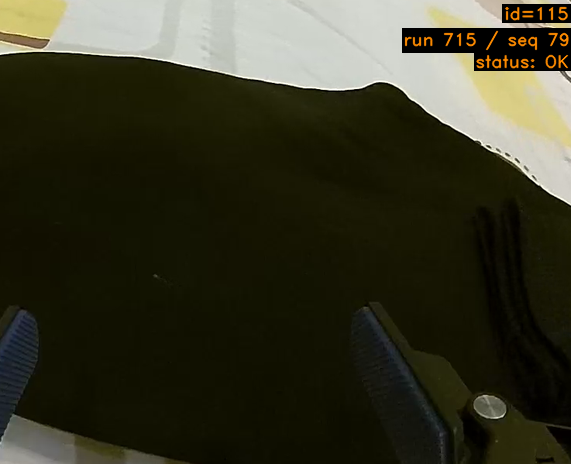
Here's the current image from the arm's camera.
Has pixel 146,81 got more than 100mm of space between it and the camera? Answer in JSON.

{"result": true}

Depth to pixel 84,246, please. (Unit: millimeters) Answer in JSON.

{"result_mm": 179}

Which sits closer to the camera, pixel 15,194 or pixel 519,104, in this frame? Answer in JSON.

{"result": "pixel 15,194"}

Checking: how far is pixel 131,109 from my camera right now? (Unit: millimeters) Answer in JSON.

{"result_mm": 220}

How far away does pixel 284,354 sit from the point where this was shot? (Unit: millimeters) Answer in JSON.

{"result_mm": 191}

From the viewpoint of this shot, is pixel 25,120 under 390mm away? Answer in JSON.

{"result": true}

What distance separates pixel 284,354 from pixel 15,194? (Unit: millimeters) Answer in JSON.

{"result_mm": 131}

